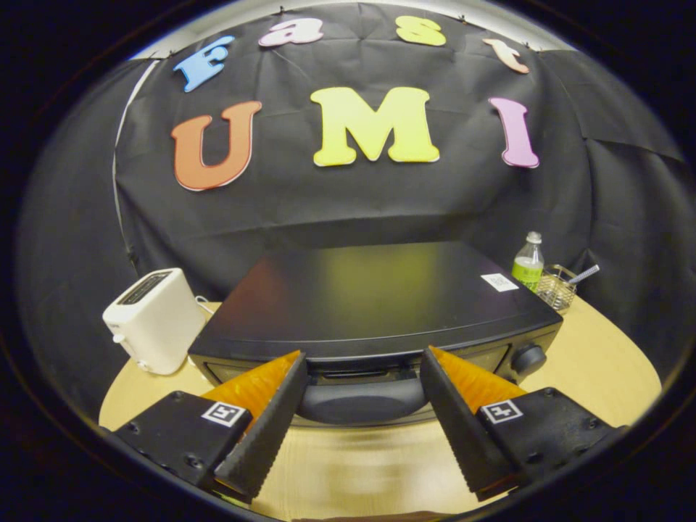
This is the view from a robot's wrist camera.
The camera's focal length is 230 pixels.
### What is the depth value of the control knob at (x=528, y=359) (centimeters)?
I'd say 13.6 centimeters.

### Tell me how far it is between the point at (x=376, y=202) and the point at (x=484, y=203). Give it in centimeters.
I get 33.0 centimeters.

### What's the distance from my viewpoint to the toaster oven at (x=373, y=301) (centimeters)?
It's about 20.2 centimeters away.

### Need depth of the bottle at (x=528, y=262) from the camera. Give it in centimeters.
Estimated at 33.1 centimeters.

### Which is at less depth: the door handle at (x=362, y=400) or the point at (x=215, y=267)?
The nearer one is the door handle at (x=362, y=400).

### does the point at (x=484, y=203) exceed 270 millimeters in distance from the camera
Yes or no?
Yes

